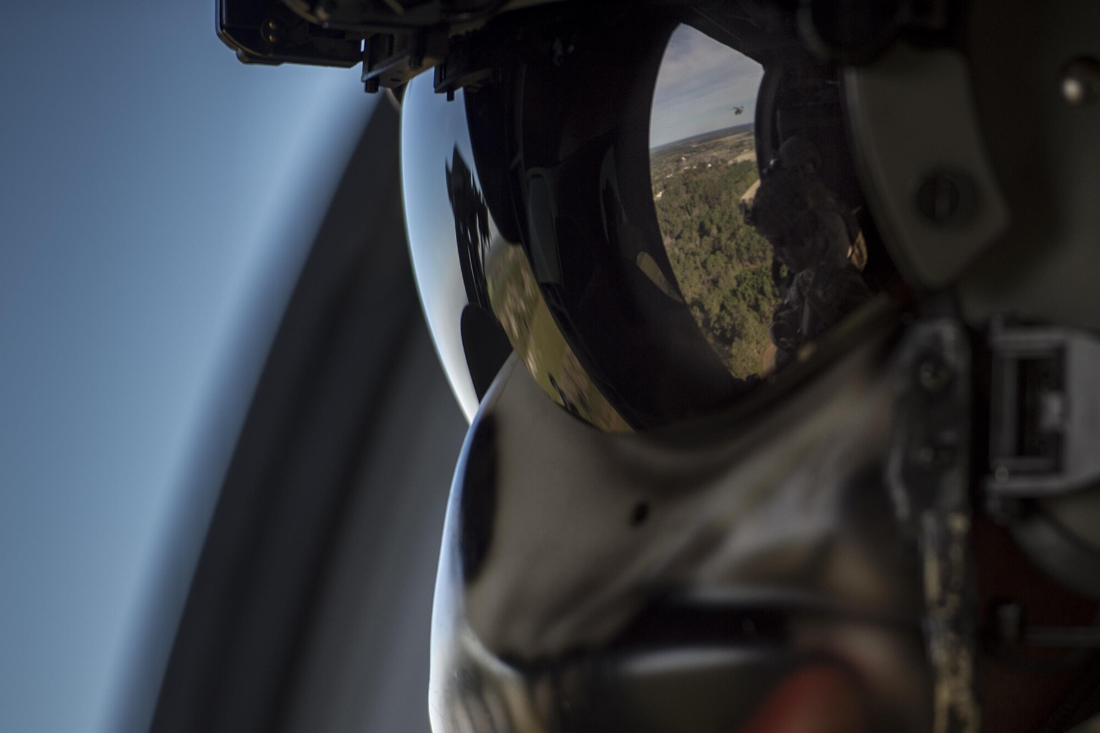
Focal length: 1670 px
Figure out whether the spot at (475, 263) or the spot at (826, 184) is nearer the camera.
The spot at (826, 184).
How far is the dark visor lens from where the picture was taken, in centimeters? No need to be exact.
About 53 centimetres.
Guess how far the spot at (597, 147) is from the lens. Measure in centimeters. No need to be exact.
About 54 centimetres.
What's the camera's distance to the spot at (443, 260), in centimeters? No need to be exact.
About 61 centimetres.
